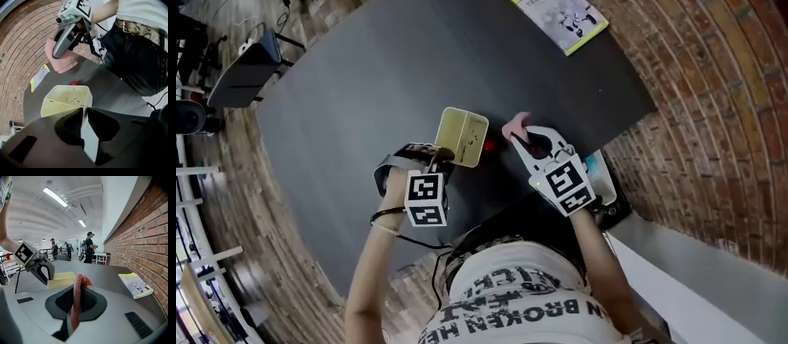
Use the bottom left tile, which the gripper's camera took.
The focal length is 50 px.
Query: What is the depth value of the pink cloth at (78, 291)?
Result: Roughly 8.0 cm from the viewpoint.
Query: what's the real distance the spot at pixel (77, 217) to the pink cloth at (78, 291)
Result: roughly 366.2 cm
Query: Tell me if the spot at pixel (38, 276) is farther away than the spot at pixel (78, 265). Reply YES or NO.
Result: NO.
Query: Order the spot at pixel (68, 264) and the spot at pixel (109, 232) by distance to the camera: which is closest?
Result: The spot at pixel (68, 264) is the nearer one.
Query: From the camera's point of view, which is nearer: the spot at pixel (94, 216) or the spot at pixel (69, 222)?
Result: The spot at pixel (94, 216) is closer to the camera.
Query: From where this photo was taken, how far away is the spot at pixel (77, 217)?
Result: Estimated at 250.9 cm.
